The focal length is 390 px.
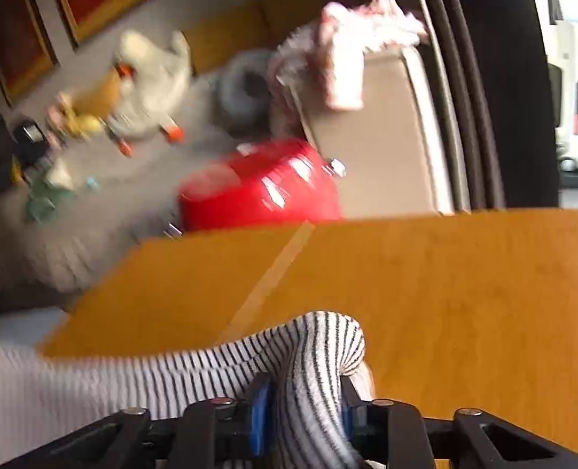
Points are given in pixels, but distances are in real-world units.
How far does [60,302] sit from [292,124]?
1.273 m

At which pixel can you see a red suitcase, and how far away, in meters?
(264,185), 0.537 meters

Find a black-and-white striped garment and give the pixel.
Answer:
(312, 372)

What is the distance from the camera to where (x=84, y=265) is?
1.296 meters

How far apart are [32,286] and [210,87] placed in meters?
1.209

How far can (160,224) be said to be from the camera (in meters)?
1.067

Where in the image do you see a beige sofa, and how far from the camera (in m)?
(381, 142), 0.735 m

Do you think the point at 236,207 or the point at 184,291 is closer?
the point at 184,291

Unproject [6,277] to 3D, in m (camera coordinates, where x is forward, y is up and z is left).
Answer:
(1.706, -0.170, 1.482)

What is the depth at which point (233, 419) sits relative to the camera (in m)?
0.092

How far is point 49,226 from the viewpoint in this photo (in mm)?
1526

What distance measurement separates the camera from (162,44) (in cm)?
168.6

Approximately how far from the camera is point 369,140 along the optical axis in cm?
74.0

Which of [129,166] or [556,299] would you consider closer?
[556,299]

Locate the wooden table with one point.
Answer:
(483,302)

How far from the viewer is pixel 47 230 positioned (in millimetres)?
1481

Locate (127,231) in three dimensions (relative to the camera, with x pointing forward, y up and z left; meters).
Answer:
(1.130, 0.018, 0.482)

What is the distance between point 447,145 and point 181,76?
1.163 m

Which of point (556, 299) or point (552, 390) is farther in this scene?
point (556, 299)

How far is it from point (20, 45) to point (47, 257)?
1.664 meters

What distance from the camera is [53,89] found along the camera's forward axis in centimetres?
205.2
